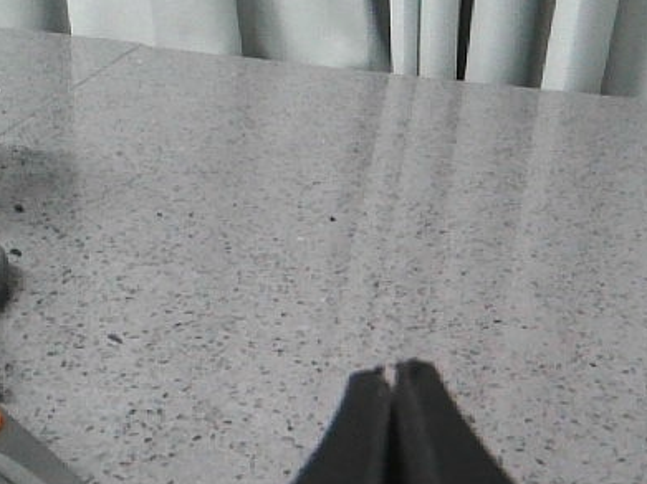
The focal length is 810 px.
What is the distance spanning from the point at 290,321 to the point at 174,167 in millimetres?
151

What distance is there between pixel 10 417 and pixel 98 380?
1.21 inches

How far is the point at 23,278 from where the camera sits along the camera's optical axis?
31.3 centimetres

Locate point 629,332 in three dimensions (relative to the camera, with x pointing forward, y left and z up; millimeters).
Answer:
(295, -114, -34)

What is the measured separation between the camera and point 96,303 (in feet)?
0.984

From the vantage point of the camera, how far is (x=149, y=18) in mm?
611

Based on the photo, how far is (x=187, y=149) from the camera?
17.17 inches

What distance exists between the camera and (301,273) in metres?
0.325

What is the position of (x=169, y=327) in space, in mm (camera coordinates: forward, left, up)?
(288, 53, -29)

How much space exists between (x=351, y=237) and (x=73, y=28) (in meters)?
0.381

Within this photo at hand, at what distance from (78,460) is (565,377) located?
153 mm

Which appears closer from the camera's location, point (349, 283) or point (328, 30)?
point (349, 283)

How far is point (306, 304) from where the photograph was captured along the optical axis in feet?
0.998

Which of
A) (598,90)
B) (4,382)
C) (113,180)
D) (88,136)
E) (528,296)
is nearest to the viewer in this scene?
(4,382)

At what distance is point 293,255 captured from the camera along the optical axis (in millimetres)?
337

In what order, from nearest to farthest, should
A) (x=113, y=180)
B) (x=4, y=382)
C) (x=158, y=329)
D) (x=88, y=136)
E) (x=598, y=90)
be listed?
(x=4, y=382), (x=158, y=329), (x=113, y=180), (x=88, y=136), (x=598, y=90)

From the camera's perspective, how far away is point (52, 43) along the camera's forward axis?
0.596 metres

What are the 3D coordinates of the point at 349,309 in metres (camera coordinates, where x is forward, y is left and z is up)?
(0.302, -0.010, -0.025)

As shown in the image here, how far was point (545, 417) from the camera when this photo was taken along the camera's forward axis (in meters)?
0.252

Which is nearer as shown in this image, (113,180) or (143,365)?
(143,365)

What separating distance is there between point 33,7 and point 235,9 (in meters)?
0.157

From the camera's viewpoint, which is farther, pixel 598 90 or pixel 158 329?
pixel 598 90

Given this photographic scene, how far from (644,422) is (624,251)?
0.120 meters
